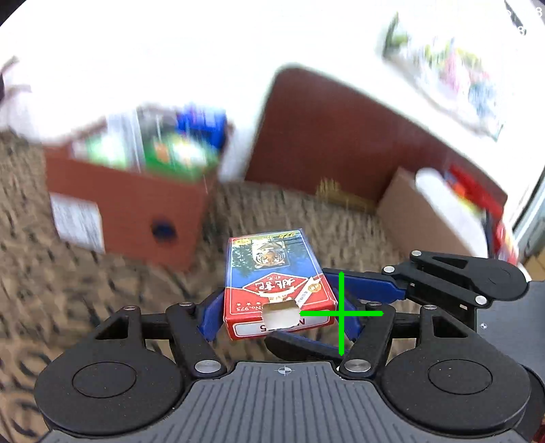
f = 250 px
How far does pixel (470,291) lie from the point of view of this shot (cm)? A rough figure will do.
Around 12 cm
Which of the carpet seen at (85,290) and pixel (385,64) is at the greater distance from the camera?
Pixel (385,64)
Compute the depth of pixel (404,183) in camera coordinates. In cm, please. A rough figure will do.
Around 50 cm
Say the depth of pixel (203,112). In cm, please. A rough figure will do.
Around 29 cm
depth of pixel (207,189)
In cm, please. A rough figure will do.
Around 20 cm
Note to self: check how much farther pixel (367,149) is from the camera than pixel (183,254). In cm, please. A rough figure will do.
Around 25 cm
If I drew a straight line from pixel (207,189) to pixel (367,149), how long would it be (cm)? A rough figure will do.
Around 39 cm
